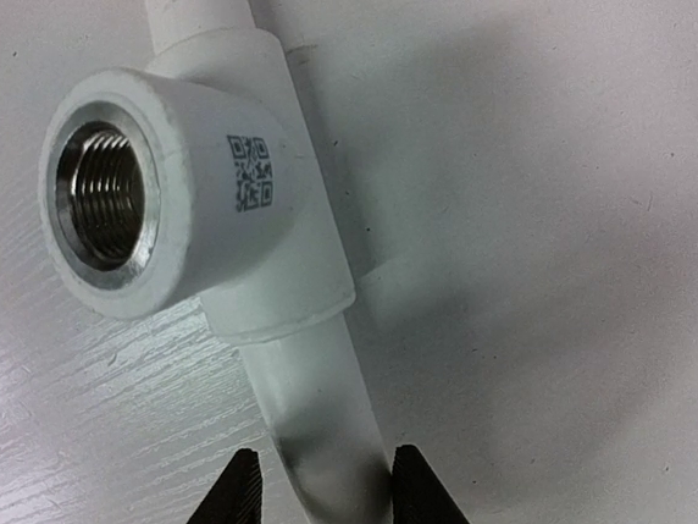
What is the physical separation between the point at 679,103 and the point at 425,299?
0.115 m

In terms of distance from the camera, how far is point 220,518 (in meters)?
0.064

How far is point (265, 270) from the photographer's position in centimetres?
7.7

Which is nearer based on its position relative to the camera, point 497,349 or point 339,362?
point 339,362

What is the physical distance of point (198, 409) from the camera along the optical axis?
111mm

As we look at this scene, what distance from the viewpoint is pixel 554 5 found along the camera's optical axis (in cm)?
10.4

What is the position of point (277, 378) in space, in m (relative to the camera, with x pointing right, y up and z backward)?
(-0.015, -0.024, -0.084)

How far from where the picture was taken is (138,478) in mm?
113

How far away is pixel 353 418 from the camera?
8.8 centimetres

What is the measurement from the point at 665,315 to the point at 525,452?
6.6 centimetres

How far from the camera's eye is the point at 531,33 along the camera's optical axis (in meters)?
0.105

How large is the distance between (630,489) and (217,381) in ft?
0.510

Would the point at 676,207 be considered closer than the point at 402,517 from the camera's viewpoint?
No

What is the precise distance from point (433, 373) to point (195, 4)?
0.113 m

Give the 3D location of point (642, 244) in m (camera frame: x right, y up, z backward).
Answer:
(0.094, 0.005, -0.112)

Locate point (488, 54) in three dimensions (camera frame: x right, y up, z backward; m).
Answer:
(0.040, 0.058, -0.105)

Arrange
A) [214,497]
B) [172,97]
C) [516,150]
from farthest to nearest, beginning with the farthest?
[516,150] → [214,497] → [172,97]

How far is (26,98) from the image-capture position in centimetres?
10.0

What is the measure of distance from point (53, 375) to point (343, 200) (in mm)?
108

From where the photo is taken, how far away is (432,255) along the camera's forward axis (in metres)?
0.110

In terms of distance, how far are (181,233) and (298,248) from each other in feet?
0.109

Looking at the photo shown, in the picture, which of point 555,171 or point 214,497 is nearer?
point 214,497

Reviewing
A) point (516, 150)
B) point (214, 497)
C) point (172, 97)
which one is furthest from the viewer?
point (516, 150)
